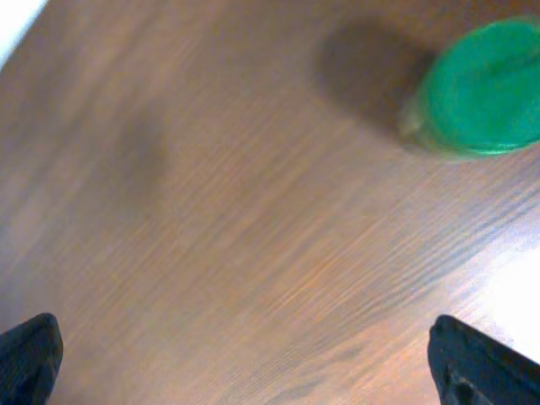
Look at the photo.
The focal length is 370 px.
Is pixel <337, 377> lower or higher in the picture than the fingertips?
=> lower
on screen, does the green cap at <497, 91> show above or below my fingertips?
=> above
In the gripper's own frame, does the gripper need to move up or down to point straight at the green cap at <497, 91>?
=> up
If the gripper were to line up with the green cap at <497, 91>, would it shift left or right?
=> right
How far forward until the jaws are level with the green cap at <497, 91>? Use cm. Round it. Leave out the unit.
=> 11
